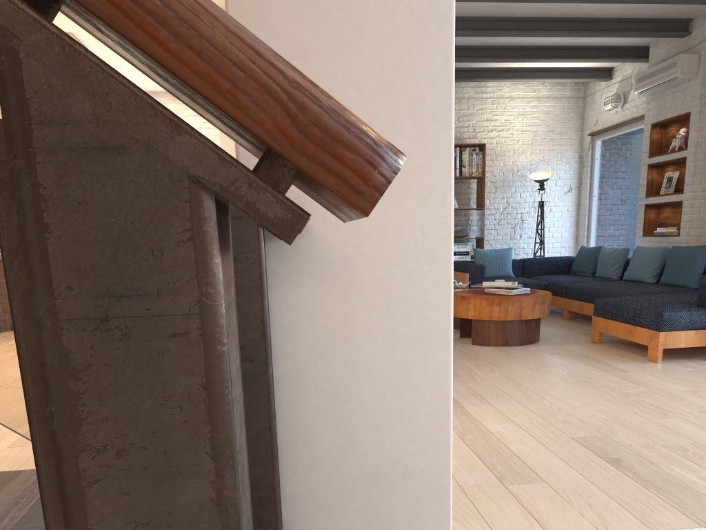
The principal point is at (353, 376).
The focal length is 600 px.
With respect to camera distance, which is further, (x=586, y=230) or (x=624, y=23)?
(x=586, y=230)

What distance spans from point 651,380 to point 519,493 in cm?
219

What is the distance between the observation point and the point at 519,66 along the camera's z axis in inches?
301

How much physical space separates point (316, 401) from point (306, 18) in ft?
2.50

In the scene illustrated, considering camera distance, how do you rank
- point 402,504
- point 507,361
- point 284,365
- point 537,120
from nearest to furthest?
point 284,365
point 402,504
point 507,361
point 537,120

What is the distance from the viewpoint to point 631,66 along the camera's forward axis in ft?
24.4

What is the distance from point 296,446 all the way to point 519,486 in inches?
54.2

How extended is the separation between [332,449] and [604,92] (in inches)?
335

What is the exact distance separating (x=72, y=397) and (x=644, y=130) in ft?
26.5

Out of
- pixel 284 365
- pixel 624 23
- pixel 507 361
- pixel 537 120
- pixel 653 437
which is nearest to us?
pixel 284 365

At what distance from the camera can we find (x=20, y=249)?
29cm

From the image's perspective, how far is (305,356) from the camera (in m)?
1.31

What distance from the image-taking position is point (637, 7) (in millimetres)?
5740

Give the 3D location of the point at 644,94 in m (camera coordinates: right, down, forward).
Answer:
(3.28, -3.17, 6.74)

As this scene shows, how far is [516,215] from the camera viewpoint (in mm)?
8854

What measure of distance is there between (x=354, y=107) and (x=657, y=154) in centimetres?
700

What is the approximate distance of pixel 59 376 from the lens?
0.29m

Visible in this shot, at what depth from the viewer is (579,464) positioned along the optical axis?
8.63 feet

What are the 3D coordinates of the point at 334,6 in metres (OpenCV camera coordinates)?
(-0.04, -0.71, 1.16)

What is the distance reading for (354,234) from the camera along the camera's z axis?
4.13 feet

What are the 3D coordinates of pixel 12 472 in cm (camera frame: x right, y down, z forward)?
(-19, 5, 33)

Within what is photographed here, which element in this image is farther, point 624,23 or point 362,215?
point 624,23

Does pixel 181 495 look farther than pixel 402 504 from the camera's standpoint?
No
